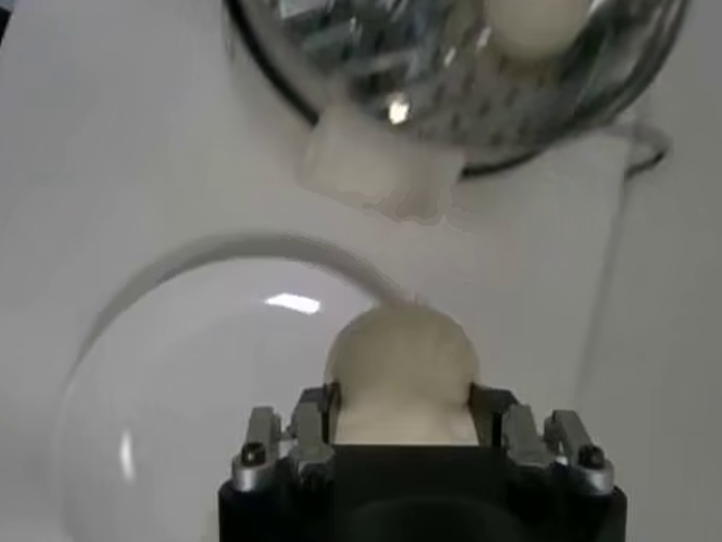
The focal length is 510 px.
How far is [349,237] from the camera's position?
482 mm

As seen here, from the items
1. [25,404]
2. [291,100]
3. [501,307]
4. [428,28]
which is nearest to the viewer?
[291,100]

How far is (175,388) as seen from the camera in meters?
0.439

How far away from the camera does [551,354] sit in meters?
0.529

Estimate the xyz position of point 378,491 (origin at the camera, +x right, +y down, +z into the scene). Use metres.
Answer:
(0.005, 0.061, 0.139)

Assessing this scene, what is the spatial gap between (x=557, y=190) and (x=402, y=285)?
0.200m

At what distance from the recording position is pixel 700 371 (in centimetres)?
57.1

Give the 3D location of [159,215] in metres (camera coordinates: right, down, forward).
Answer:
(-0.173, -0.047, 0.446)

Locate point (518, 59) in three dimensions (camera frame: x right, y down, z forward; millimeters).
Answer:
(113, -150, 360)

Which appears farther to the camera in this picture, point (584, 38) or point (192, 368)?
point (192, 368)

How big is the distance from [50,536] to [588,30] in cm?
57.6

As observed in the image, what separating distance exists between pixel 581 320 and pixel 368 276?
240 millimetres

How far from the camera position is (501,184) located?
20.43 inches

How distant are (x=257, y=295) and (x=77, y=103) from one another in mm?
218

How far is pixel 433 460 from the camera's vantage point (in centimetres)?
15.4

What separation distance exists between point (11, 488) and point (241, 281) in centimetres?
24.5

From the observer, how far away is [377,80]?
0.342m

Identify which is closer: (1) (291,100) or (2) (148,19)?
(1) (291,100)

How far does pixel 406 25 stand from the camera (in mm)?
346

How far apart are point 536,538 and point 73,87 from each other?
1.554 feet

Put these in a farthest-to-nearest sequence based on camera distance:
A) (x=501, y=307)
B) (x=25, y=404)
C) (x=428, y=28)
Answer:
(x=501, y=307) → (x=25, y=404) → (x=428, y=28)

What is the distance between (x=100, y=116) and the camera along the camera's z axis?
437 mm

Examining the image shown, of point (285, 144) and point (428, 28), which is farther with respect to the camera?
point (285, 144)
